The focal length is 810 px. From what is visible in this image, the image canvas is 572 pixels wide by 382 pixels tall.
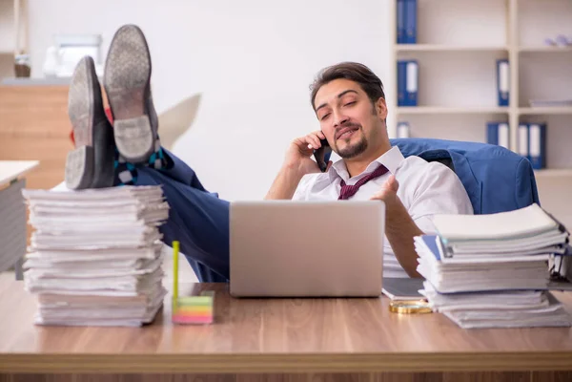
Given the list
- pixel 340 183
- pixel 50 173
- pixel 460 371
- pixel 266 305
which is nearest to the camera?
pixel 460 371

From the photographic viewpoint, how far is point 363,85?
2543 millimetres

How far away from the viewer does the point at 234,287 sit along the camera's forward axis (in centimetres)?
165

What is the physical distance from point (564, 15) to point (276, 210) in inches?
174

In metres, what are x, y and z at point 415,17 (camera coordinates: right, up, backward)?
(0.83, 1.11, -5.22)

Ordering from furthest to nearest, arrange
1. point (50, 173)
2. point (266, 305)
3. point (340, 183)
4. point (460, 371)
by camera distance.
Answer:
point (50, 173), point (340, 183), point (266, 305), point (460, 371)

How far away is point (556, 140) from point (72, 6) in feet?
11.1

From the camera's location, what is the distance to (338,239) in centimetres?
161

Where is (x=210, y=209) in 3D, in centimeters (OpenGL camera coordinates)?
(-19, -5, -201)

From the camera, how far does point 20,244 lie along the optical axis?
358 centimetres

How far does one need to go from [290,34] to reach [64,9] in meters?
1.54

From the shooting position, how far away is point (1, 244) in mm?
3197

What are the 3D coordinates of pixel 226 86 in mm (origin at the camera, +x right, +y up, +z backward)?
(-408, 715, -5559)

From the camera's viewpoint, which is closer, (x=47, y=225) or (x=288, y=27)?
(x=47, y=225)

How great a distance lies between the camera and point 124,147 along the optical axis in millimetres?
1514

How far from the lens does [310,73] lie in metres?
5.54

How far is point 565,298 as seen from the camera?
1674mm

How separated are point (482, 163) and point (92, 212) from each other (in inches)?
48.3

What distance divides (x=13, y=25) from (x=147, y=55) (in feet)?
14.0

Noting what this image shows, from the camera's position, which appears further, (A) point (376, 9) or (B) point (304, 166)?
(A) point (376, 9)

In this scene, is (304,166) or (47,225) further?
(304,166)

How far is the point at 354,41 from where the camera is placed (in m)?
5.52

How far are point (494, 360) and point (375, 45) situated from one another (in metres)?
4.41
